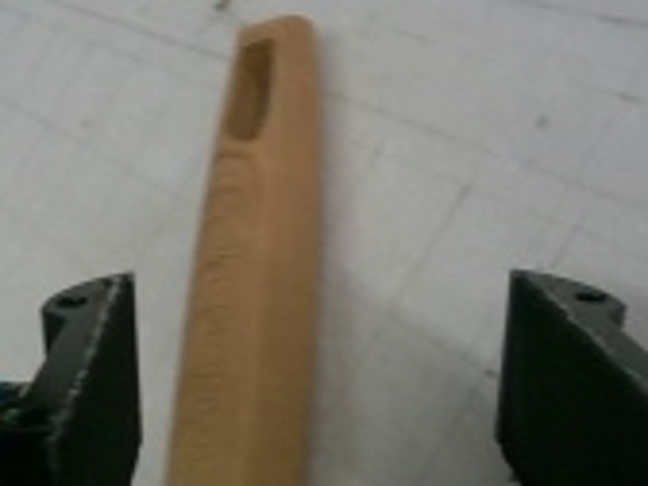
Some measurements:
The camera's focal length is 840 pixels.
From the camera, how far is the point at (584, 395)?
About 0.080 m.

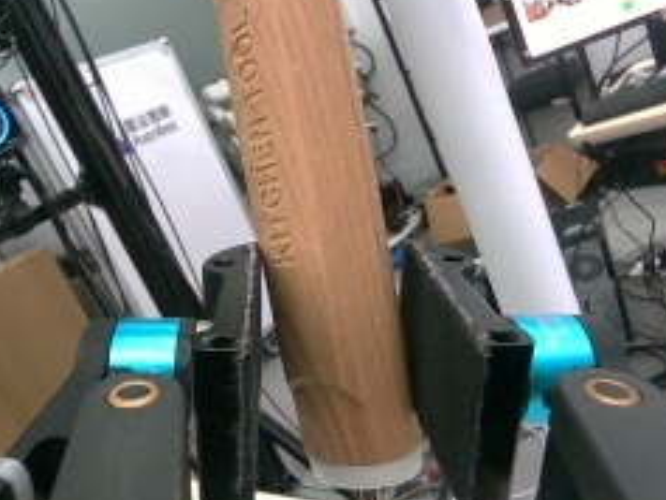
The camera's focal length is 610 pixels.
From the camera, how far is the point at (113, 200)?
About 1.409 m.

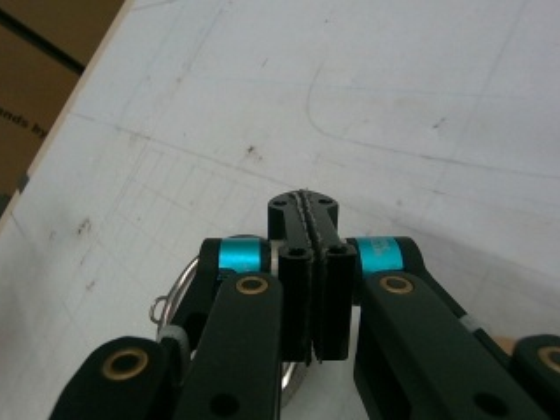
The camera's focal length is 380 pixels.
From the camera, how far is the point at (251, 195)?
About 0.175 m.

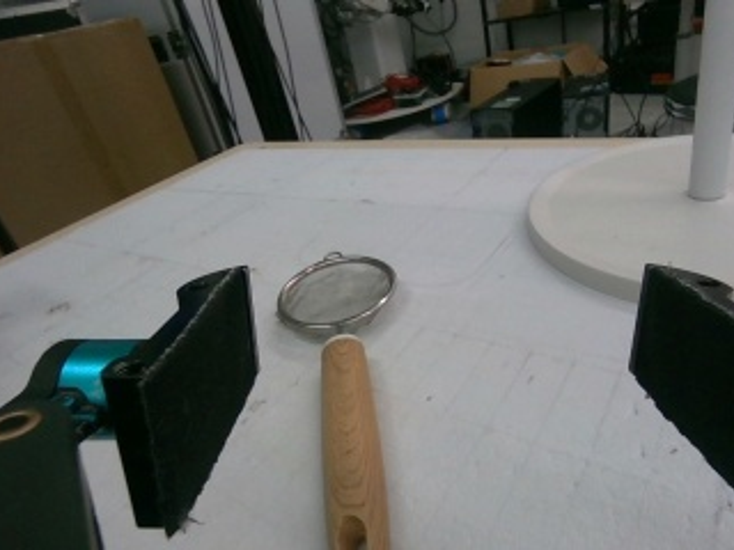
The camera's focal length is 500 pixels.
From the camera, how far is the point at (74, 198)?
About 1.847 m.

